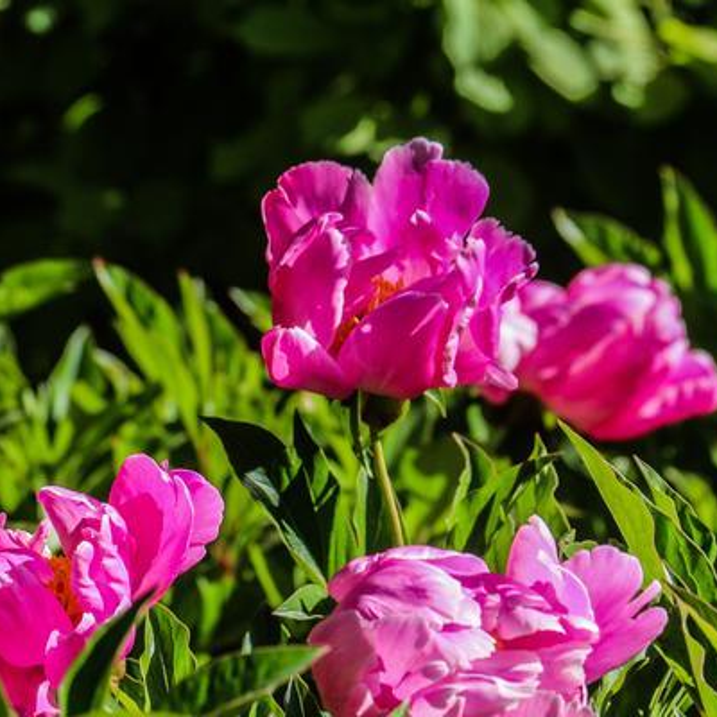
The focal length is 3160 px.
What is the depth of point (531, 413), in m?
1.709
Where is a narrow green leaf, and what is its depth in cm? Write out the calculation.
Position in the image: (622, 504)
Edge pixels: (565, 425), (662, 574)
Size in the image = sqrt((662 - 565)**2 + (574 - 425)**2) = 178 px
Actual size ~ 6.9 cm
Distance = focal length * actual size / size in the image = 3160 * 6.9 / 178 = 122.5 cm
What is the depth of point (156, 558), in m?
1.194
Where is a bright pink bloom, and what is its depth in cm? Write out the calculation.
Position in the image: (388, 276)
Edge pixels: (269, 284), (531, 269)
Size in the image = sqrt((531 - 269)**2 + (284 - 269)**2) = 262 px
Actual size ~ 10.3 cm
Distance = focal length * actual size / size in the image = 3160 * 10.3 / 262 = 124.2 cm
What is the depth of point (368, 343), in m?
1.232
